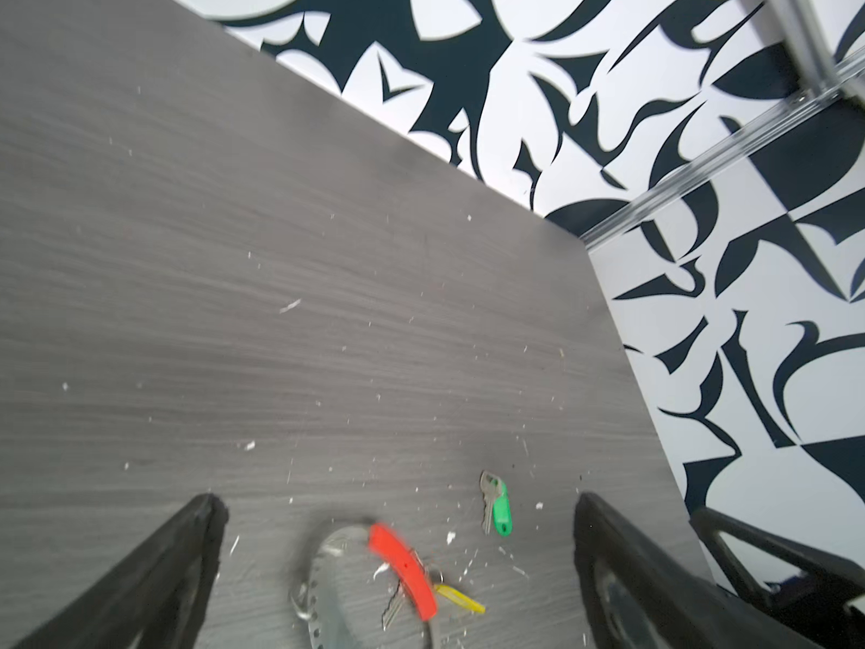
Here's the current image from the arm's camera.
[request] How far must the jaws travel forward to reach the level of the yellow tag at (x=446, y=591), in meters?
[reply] 0.107 meters
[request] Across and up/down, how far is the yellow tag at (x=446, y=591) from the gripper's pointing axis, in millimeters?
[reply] 46 millimeters right, 238 millimeters down
